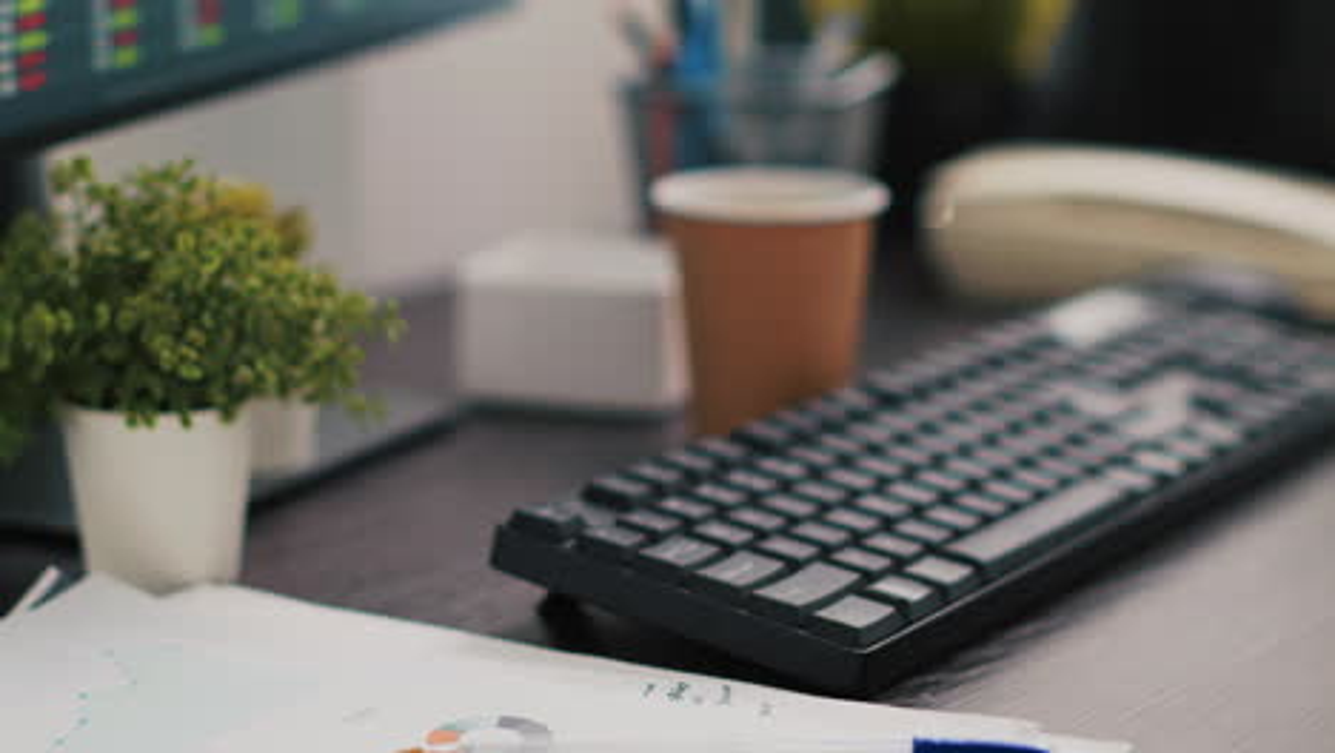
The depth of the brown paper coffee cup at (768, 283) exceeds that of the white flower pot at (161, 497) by 0.157 m.
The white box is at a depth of 1.067 m.
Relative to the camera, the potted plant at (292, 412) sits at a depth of 0.969 m.
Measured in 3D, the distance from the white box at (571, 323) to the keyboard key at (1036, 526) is 0.249 m.
